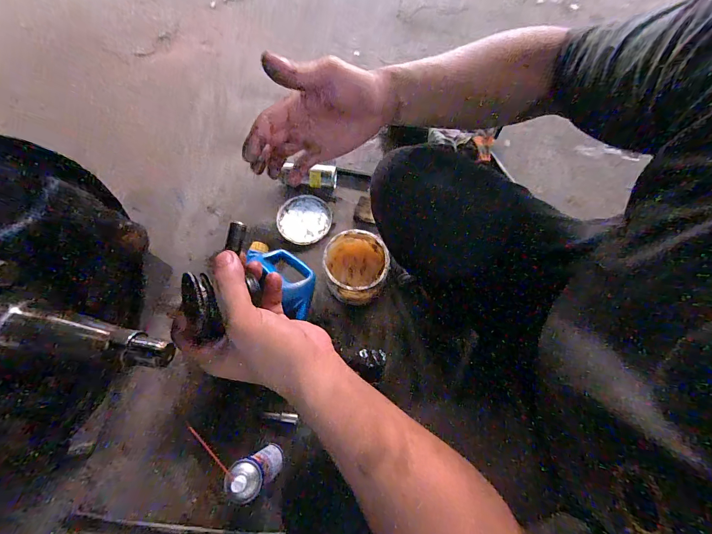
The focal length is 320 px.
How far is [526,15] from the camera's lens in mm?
1271

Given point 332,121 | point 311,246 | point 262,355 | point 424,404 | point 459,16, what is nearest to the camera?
point 262,355

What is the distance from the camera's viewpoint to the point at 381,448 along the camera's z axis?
0.776 feet

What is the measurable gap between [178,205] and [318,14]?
1.226 meters

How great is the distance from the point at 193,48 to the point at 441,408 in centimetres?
152.8

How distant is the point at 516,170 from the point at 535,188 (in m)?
0.085

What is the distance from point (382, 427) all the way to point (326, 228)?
0.702 meters

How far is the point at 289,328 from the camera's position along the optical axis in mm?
245

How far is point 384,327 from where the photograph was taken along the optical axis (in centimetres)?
81.3

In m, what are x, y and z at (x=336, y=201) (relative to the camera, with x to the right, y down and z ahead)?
(-0.057, -0.193, 0.946)

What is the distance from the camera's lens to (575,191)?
96.7 centimetres

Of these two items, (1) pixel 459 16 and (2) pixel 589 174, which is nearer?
(2) pixel 589 174

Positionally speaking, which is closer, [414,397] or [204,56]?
[414,397]

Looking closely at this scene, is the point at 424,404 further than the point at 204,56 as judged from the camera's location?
No

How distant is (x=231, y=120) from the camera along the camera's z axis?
51.58 inches

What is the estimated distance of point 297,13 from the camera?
147.8 cm

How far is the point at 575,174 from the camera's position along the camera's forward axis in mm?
948

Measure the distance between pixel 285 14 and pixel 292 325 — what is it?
1728mm

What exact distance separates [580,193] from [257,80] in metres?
1.312

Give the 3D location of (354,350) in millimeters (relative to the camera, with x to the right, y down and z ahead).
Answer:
(-4, 206, 787)

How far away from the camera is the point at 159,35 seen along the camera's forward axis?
1.195 metres

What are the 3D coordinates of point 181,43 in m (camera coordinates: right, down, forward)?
(-0.676, -0.865, 1.235)

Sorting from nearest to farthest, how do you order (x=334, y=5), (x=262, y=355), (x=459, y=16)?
(x=262, y=355) → (x=459, y=16) → (x=334, y=5)
